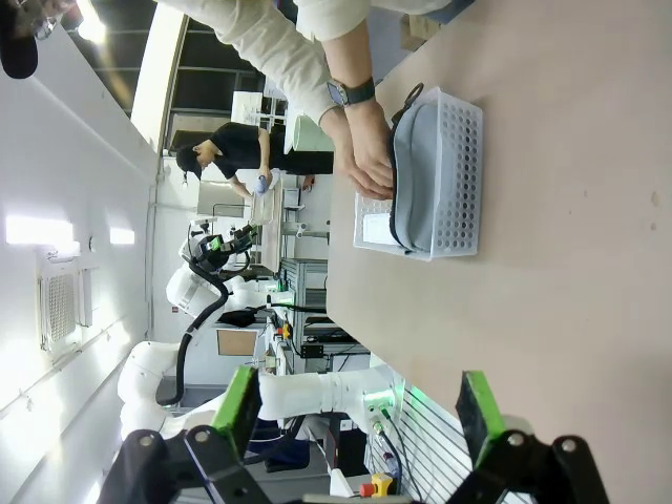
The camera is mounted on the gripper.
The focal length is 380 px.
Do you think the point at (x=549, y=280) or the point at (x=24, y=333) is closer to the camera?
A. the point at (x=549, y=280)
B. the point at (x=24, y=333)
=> A. the point at (x=549, y=280)
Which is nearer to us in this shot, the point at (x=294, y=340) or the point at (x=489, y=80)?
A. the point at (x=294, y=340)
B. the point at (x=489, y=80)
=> B. the point at (x=489, y=80)
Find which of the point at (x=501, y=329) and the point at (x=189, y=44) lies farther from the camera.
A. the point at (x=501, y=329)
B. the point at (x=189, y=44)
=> B. the point at (x=189, y=44)
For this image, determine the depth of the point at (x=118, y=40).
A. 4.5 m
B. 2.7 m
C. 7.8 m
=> A. 4.5 m
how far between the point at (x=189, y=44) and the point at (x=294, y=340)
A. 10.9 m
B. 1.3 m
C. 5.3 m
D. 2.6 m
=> C. 5.3 m
